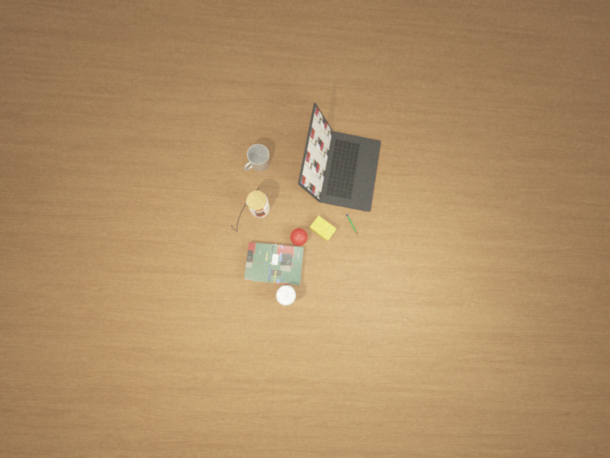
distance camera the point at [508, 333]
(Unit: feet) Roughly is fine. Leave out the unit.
4
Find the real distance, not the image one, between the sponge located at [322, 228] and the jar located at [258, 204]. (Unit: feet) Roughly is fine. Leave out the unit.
1
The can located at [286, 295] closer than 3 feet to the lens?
No
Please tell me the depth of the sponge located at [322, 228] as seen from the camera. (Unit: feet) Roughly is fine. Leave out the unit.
4
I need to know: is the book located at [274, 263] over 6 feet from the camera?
No
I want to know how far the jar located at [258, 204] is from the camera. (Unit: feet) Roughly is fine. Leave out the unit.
4
